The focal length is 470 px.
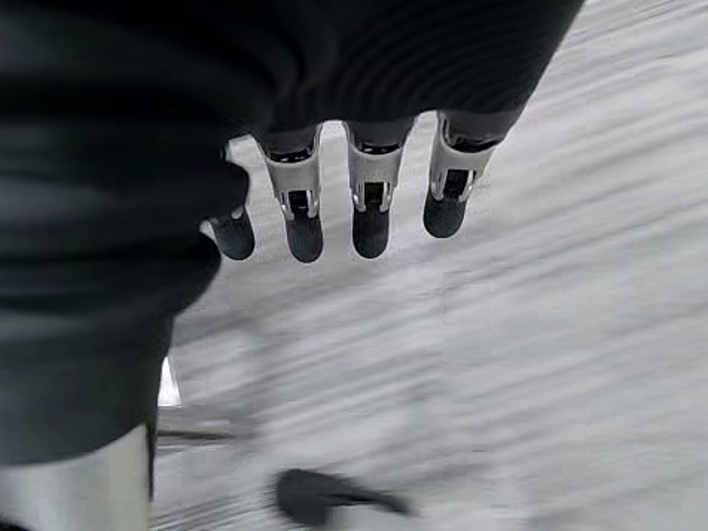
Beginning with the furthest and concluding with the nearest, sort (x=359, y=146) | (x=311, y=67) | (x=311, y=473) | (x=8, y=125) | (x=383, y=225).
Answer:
(x=311, y=473), (x=383, y=225), (x=359, y=146), (x=311, y=67), (x=8, y=125)

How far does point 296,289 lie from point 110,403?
54.3 centimetres

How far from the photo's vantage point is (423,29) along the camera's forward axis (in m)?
0.068

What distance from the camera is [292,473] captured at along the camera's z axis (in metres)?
0.542

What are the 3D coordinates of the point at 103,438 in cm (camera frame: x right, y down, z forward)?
(-3.3, 2.3, 5.8)

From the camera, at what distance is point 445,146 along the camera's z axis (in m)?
0.134

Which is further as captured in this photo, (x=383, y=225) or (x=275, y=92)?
(x=383, y=225)

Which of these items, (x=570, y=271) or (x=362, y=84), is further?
(x=570, y=271)

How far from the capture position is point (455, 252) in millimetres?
610

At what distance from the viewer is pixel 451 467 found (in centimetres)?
54.4

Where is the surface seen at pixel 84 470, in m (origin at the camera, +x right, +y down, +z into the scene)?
(-0.036, 0.027, 0.058)

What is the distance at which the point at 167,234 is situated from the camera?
55 millimetres

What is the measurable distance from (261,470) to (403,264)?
0.311m

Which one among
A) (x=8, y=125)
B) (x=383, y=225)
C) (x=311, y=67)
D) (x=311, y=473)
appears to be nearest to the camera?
(x=8, y=125)

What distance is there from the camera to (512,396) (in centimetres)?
56.8

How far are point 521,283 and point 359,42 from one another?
57.6 centimetres

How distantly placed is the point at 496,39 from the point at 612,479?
24.16 inches

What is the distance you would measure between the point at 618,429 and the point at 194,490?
20.23 inches

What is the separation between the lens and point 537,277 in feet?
1.982

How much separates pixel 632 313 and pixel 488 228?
19.9 cm

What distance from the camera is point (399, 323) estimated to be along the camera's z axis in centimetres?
58.9

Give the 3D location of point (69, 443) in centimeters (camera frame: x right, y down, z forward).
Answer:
(-3.6, 2.2, 5.6)

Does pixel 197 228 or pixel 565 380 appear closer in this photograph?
pixel 197 228
